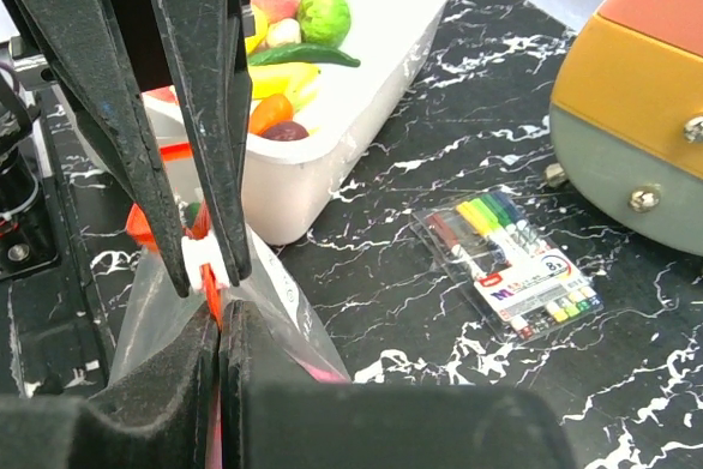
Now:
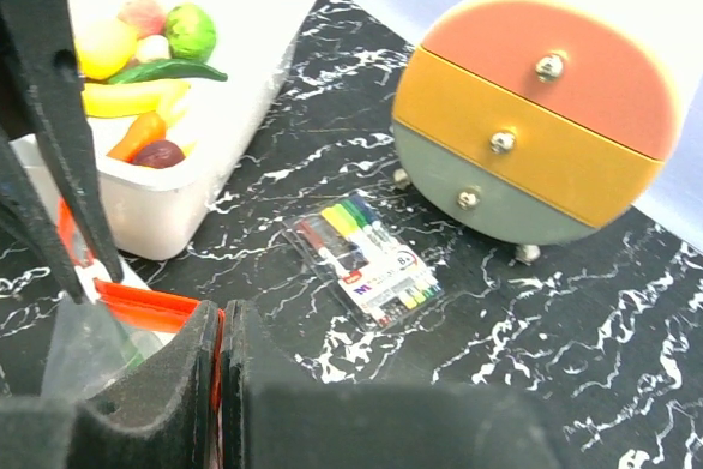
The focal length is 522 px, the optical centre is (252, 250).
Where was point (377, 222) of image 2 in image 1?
[522, 221]
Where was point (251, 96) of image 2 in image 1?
[384, 77]
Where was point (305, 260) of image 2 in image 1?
[435, 257]
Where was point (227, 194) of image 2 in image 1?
[352, 182]
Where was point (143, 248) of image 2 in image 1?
[261, 229]
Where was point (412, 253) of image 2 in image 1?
[564, 259]
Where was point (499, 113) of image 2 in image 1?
[701, 92]
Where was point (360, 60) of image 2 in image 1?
[509, 47]
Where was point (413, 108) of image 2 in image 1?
[579, 90]
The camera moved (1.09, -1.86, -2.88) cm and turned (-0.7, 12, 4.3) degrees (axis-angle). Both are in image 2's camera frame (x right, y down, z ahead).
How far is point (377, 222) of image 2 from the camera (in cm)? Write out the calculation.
In image 1: (522, 221)
Lens distortion: small
With the camera's turn undone = (522, 221) rotated by (0.7, -12, -4.3) degrees = (393, 202)
Shift in y = 202 - 222 = -20 px
Pixels from centre = 202 - 250 = -48 px
Depth = (focal length · move down - pixels from centre · move ahead) / shift = (522 · (-1.86) - (-48) · (-2.88)) / (-20) = (-970.92 - 138.24) / (-20) = -1109.16 / (-20) = 55.5 cm
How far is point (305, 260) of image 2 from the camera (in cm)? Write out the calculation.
In image 1: (435, 257)
Lens distortion: small
With the camera's turn undone = (435, 257) rotated by (0.7, -12, -4.3) degrees = (319, 241)
Shift in y = 241 - 260 = -19 px
Pixels from centre = 241 - 250 = -9 px
Depth = (focal length · move down - pixels from centre · move ahead) / shift = (522 · (-1.86) - (-9) · (-2.88)) / (-19) = (-970.92 - 25.92) / (-19) = -996.84 / (-19) = 52.5 cm
